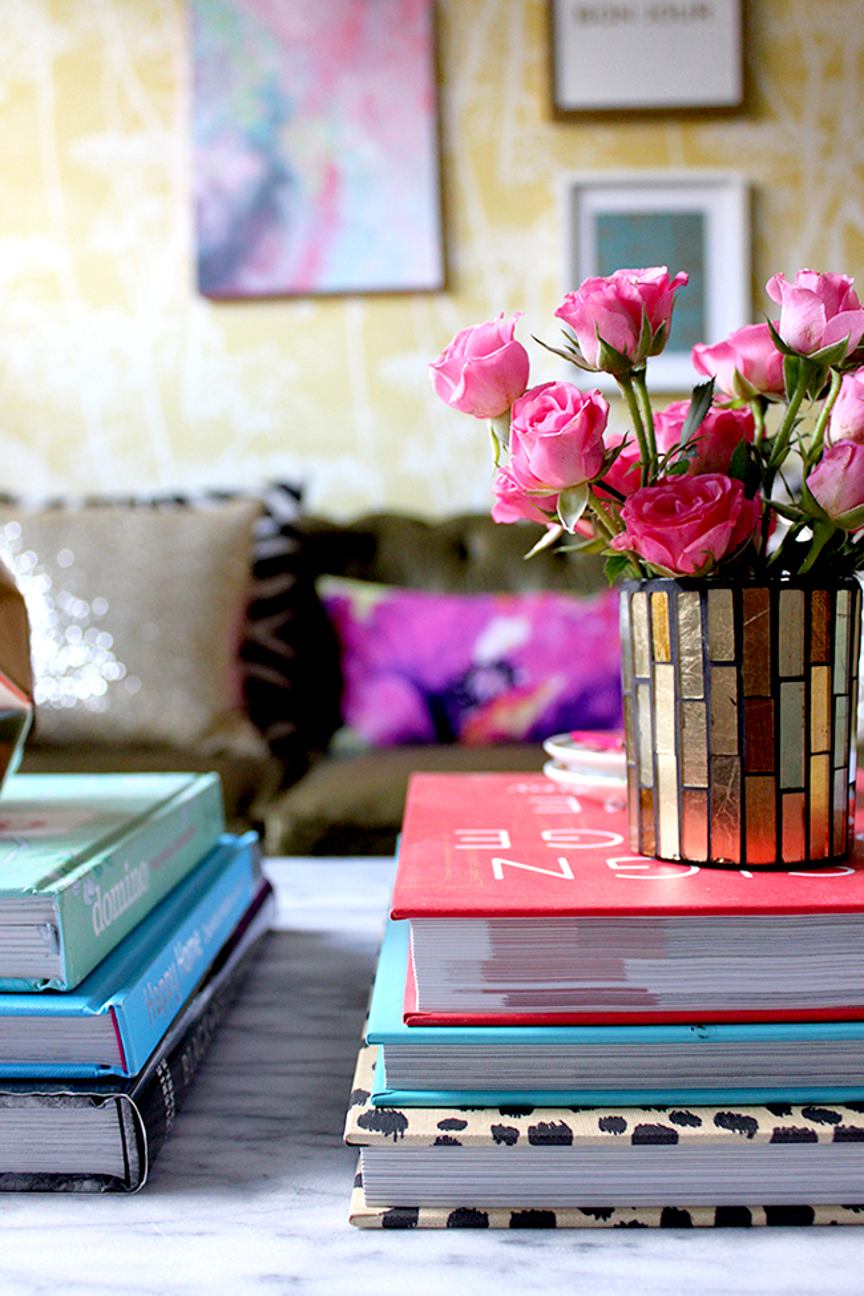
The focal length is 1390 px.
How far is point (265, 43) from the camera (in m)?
2.124
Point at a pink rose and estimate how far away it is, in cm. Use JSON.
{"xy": [687, 523], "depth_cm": 56.4}
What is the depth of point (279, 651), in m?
1.857
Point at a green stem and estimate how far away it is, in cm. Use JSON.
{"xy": [636, 423], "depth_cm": 59.9}
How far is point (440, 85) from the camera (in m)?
2.130
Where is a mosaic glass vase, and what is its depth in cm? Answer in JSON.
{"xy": [741, 719], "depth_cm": 58.8}
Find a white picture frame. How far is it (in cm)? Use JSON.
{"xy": [671, 243], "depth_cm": 214.9}
